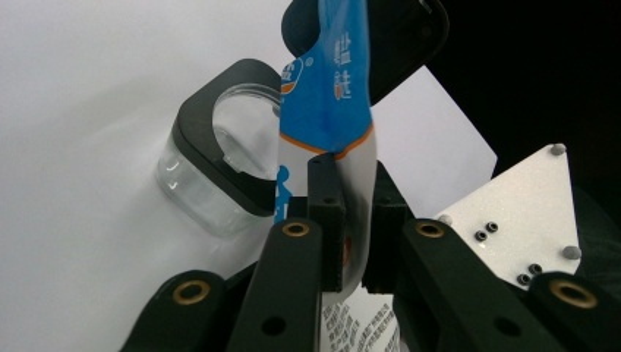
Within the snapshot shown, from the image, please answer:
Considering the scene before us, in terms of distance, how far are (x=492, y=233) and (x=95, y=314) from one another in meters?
0.202

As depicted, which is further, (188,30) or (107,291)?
(188,30)

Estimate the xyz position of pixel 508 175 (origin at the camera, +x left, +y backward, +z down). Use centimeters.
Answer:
(-9.0, -14.4, 0.0)

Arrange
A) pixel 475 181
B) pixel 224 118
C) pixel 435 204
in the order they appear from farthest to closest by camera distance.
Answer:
pixel 475 181
pixel 435 204
pixel 224 118

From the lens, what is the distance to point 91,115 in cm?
20.2

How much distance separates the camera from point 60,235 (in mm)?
173

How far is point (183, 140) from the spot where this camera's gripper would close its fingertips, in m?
0.079

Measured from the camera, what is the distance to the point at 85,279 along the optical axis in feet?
0.567

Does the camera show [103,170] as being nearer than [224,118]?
Yes

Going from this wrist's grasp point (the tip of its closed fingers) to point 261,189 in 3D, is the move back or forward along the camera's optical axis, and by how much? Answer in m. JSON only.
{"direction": "forward", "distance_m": 0.045}

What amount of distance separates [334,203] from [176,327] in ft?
0.147

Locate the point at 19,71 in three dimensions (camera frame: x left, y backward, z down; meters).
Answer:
(0.175, -0.190, -0.063)

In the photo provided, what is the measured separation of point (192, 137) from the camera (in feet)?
0.482

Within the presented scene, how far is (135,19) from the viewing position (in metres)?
0.241

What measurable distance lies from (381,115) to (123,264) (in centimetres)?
28.8

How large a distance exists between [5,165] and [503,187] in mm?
254

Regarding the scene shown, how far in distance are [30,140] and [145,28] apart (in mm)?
117

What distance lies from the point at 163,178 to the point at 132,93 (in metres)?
0.068

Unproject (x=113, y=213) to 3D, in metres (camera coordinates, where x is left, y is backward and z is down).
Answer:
(0.119, -0.190, 0.022)

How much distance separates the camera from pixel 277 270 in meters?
0.061

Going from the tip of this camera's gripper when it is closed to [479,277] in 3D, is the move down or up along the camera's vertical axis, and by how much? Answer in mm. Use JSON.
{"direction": "down", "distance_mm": 17}

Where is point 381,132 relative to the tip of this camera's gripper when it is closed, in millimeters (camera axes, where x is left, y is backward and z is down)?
(-69, -242, -50)

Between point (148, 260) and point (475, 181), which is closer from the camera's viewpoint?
point (148, 260)

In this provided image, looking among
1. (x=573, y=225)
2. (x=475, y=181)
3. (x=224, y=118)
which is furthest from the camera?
(x=475, y=181)

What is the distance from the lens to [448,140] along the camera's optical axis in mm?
424

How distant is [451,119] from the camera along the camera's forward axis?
44.8 cm

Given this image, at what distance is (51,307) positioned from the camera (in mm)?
162
